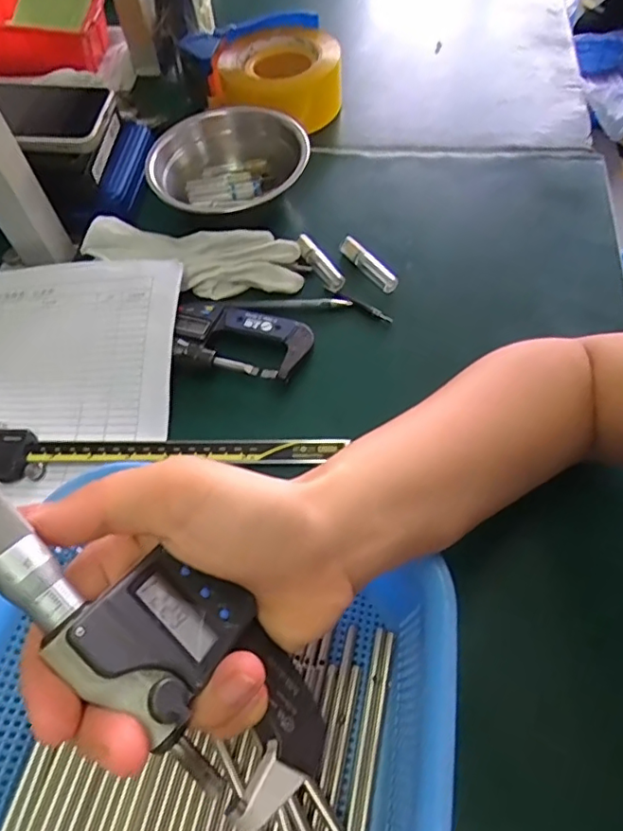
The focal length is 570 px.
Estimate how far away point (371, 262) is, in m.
0.44
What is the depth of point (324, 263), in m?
0.45
